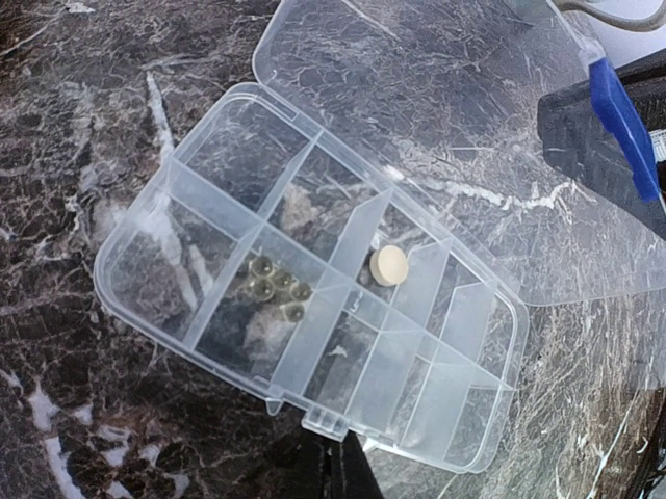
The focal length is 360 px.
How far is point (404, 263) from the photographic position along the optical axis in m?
0.112

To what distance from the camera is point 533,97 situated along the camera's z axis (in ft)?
0.619

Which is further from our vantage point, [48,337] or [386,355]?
[386,355]

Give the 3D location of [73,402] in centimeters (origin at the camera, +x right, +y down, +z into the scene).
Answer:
(-6.3, 3.8, 6.8)

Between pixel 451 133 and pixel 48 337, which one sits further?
pixel 451 133

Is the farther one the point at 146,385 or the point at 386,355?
the point at 386,355

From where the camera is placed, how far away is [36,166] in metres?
0.072

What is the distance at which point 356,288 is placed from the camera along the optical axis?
0.327 ft

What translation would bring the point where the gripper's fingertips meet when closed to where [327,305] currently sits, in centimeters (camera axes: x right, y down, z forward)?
(-0.2, -3.9, 0.5)

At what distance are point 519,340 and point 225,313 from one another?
12.9 cm

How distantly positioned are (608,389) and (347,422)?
23.2 centimetres

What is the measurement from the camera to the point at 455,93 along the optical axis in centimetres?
14.8

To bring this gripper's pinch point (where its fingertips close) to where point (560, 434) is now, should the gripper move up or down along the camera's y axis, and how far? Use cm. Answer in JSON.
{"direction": "down", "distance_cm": 5.1}

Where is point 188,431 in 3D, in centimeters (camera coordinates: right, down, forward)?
(-3.5, 4.7, 8.0)

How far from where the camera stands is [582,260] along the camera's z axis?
0.185 meters

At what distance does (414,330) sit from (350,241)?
0.111 feet

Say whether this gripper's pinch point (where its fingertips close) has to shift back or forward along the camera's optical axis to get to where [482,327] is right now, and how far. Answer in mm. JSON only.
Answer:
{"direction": "forward", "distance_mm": 29}

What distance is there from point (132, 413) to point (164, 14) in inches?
4.78

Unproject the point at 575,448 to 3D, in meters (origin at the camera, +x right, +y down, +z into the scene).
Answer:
(0.160, 0.126, 0.163)

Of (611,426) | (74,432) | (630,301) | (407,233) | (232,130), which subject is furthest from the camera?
(630,301)

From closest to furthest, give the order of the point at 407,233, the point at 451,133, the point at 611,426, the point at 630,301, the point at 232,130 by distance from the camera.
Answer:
the point at 232,130 → the point at 407,233 → the point at 451,133 → the point at 611,426 → the point at 630,301

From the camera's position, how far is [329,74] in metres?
0.117

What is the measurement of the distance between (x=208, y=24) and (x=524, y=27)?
0.250 meters

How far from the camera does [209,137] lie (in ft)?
0.310

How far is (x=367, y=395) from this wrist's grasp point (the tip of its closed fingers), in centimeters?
1.8

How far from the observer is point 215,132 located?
0.096m

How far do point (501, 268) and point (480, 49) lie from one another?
0.417ft
